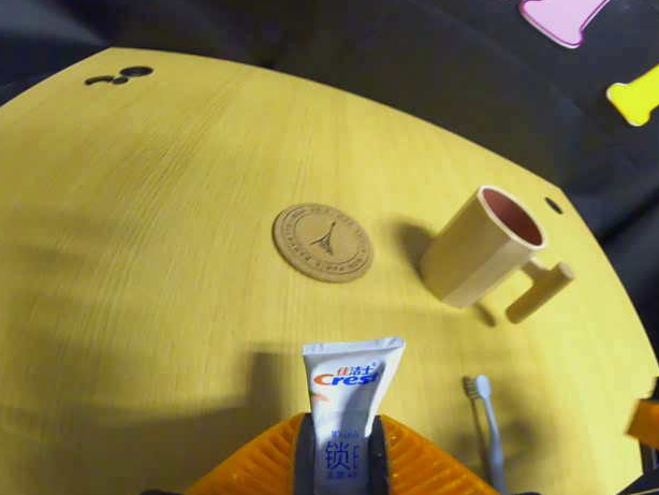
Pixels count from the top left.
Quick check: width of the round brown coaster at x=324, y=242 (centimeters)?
About 9.2 centimeters
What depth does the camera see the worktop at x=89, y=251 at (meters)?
About 0.189 meters
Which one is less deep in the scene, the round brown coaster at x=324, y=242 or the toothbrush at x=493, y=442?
The toothbrush
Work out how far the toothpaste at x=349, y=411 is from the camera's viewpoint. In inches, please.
About 5.1 inches
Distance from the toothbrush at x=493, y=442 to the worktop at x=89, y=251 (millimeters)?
About 333 millimeters
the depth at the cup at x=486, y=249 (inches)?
About 9.9 inches
